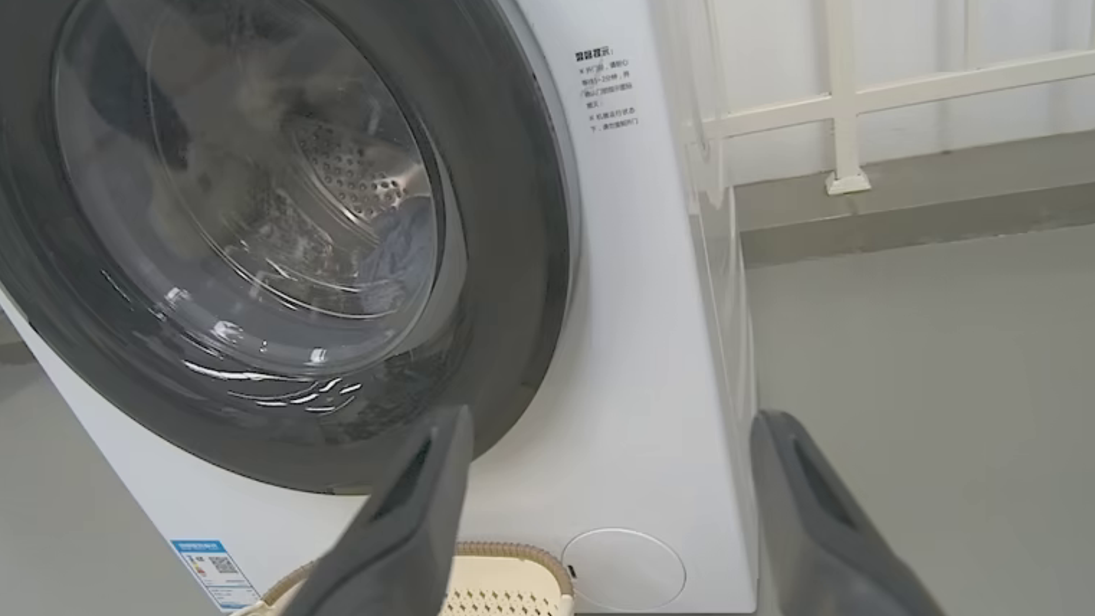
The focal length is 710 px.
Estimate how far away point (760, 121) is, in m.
1.106
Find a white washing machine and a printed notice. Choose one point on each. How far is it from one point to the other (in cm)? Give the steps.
White washing machine: pixel (266, 56), depth ≈ 43.5 cm
Printed notice: pixel (606, 85), depth ≈ 39.1 cm
Difference in the image plane ≈ 21.2 cm
Depth difference = 43.5 − 39.1 = 4.4 cm
Total distance = √(difference in the image plane² + depth difference²) = √(21.2² + 4.4²) = 21.7 cm
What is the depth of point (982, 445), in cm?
71.1
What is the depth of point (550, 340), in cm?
42.8
